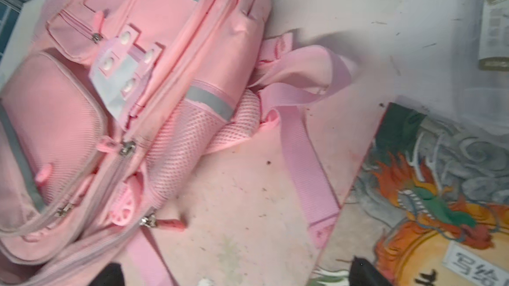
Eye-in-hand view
For it to be horizontally centred in the picture, the picture book at (x=488, y=264) would have to travel to the left.
Considering only the image's vertical axis, the way the picture book at (x=488, y=264) lies from the pink strap at (x=300, y=149) is down.
direction to move the pink strap at (x=300, y=149) to reach the picture book at (x=488, y=264), left or right: right
toward the pink strap at (x=300, y=149), the camera-relative depth direction for the picture book at (x=488, y=264): farther
